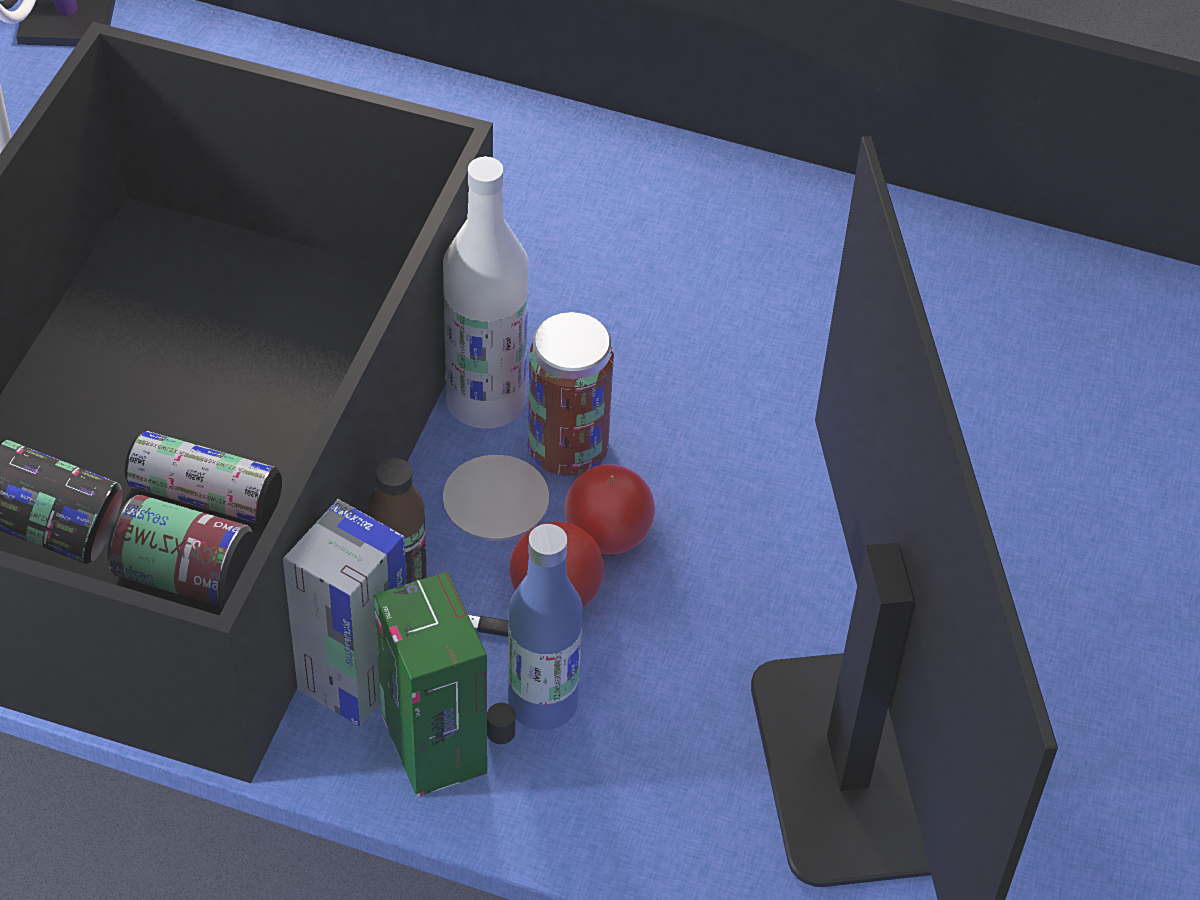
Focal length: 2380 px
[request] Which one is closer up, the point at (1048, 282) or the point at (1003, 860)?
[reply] It looks like the point at (1003, 860) is nearer.
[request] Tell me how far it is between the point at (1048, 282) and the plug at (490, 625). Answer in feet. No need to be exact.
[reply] ~2 feet
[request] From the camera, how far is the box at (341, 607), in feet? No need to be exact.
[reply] That's 6 feet.
